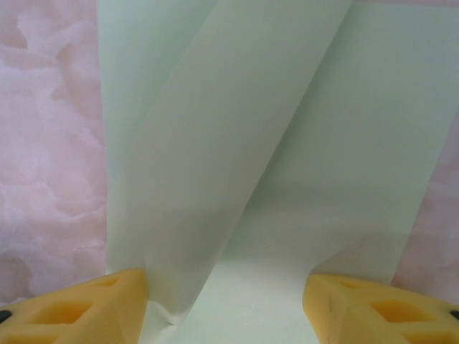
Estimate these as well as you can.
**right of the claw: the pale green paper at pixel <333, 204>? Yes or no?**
yes

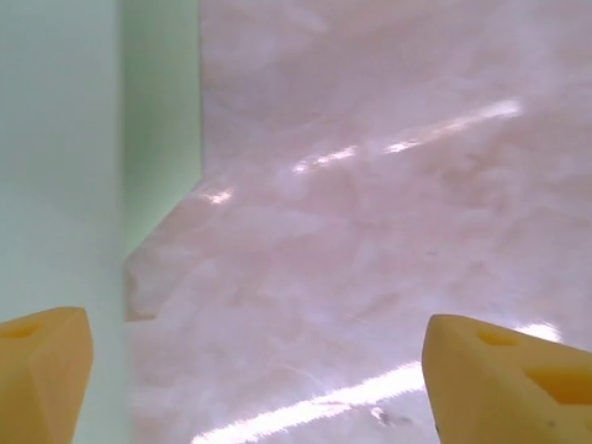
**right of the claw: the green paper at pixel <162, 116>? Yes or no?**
no

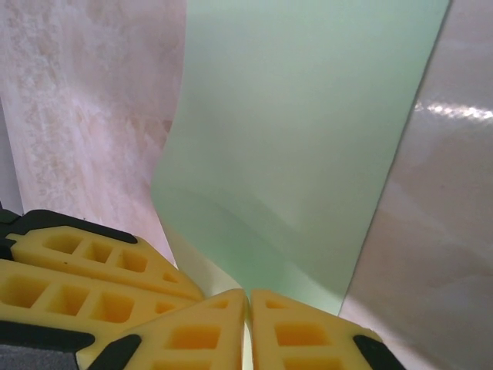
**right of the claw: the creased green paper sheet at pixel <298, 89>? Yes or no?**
yes

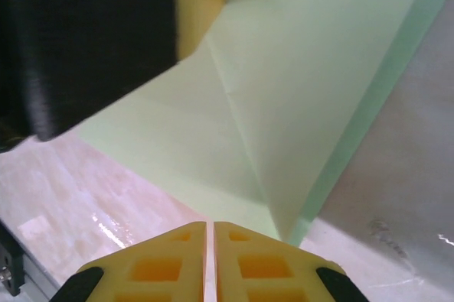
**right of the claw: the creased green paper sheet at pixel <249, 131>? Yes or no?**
yes

